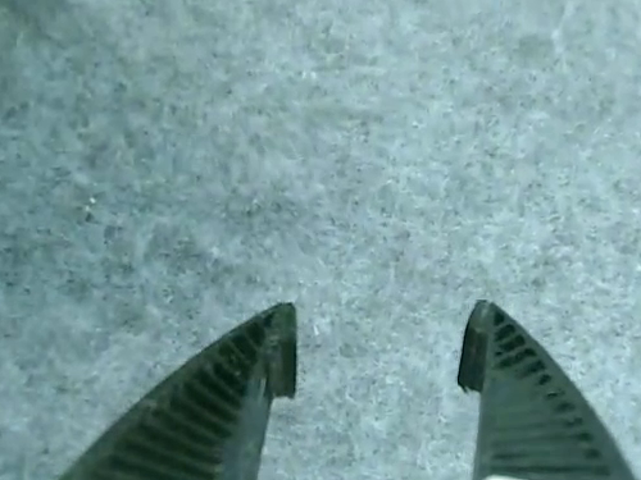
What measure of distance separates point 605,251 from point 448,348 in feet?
0.187

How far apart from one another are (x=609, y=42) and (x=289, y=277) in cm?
12.2

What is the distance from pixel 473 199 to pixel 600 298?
0.049 m

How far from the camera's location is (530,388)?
0.329ft

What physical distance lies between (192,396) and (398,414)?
81mm

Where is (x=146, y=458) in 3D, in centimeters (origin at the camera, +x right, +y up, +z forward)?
(-2.5, -3.2, 8.6)

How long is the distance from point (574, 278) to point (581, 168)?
33 mm

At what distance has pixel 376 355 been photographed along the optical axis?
0.163 m

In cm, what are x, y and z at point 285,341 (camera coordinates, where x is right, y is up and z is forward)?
(-0.7, -2.0, 11.7)

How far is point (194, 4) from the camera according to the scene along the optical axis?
0.529 ft

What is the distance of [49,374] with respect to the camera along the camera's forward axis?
15.4 cm

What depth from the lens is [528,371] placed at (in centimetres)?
10.5

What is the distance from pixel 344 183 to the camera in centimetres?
16.5

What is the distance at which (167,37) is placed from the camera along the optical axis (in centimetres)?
16.1

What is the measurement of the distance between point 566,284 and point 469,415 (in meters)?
0.048

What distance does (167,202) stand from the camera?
15.9 cm

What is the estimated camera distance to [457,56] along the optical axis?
0.169m

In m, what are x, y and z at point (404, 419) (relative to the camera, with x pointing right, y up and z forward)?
(0.024, -0.050, 0.163)
